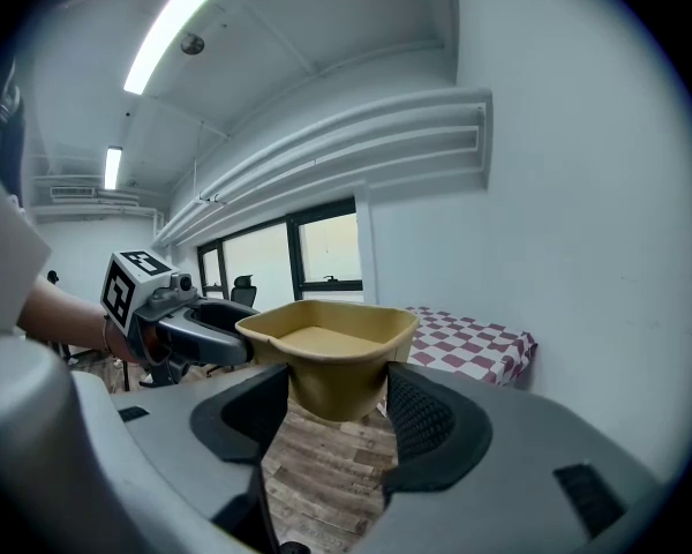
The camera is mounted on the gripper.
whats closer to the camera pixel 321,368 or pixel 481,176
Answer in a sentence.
Pixel 321,368 is nearer.

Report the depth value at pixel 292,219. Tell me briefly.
Close to 197.1 centimeters.

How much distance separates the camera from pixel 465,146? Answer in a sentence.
It's about 104.9 centimeters away.

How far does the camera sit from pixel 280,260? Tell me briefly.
Roughly 215.6 centimeters from the viewpoint.

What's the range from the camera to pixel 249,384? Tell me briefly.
Depth: 6.1 centimeters.

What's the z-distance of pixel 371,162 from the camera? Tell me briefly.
Roughly 134.4 centimeters.

